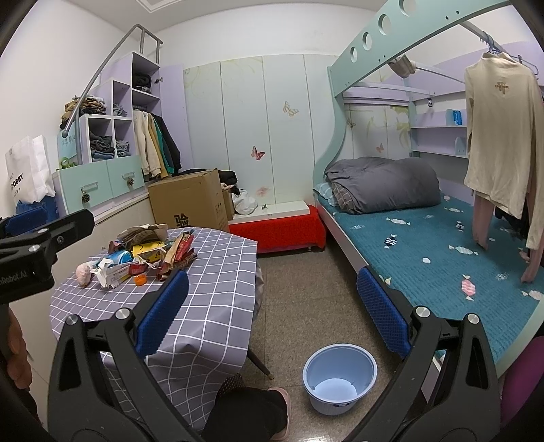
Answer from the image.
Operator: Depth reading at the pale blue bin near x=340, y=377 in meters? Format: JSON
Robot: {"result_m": 0.65}
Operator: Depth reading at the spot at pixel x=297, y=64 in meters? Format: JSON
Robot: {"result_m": 1.64}
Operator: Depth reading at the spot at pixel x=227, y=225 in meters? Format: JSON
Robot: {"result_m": 1.59}
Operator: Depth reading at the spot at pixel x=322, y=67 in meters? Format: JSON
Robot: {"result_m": 1.64}
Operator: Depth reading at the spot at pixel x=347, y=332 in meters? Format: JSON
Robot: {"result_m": 0.92}
